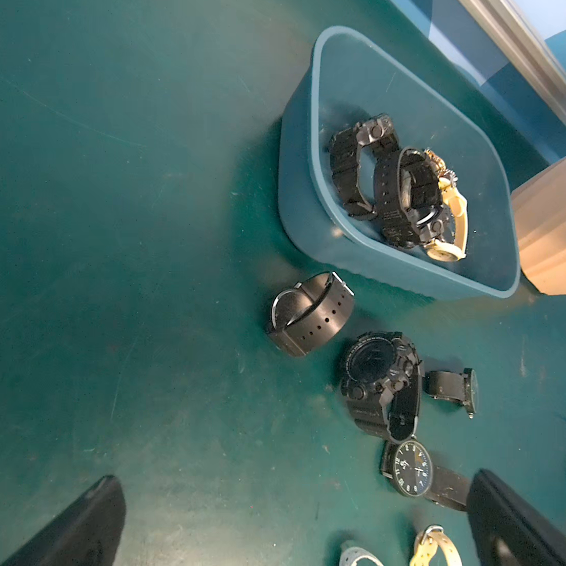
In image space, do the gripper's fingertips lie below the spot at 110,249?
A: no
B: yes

B

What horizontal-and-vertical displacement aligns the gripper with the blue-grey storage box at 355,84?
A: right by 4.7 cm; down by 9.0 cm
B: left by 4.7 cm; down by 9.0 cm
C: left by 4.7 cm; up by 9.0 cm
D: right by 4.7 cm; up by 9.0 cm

D

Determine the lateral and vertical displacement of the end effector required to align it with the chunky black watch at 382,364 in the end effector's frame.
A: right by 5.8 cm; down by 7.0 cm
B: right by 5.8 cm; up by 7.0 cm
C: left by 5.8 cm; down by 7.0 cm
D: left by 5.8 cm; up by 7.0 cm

A

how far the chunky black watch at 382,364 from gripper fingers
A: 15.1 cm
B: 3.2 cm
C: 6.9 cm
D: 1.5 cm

A

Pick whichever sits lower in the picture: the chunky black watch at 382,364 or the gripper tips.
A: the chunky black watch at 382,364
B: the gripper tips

B

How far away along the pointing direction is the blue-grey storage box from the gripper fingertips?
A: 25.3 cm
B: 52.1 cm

A

